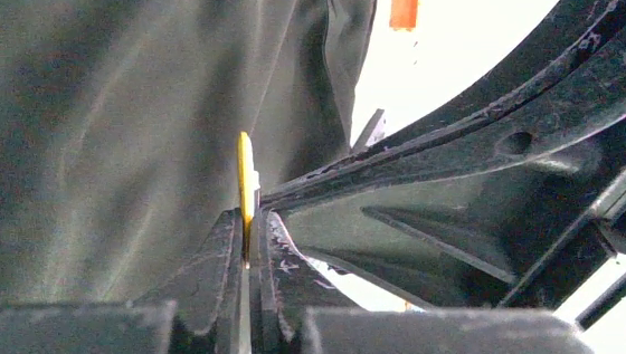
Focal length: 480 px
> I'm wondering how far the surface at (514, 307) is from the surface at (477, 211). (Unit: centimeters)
Estimated: 3.0cm.
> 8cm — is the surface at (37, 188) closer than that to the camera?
nope
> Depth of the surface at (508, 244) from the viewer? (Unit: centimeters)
Depth: 15.3cm.
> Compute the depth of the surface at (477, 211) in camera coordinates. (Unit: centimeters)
About 15.1cm.
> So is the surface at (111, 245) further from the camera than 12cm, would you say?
yep
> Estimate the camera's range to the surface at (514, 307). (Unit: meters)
I'd say 0.151m.
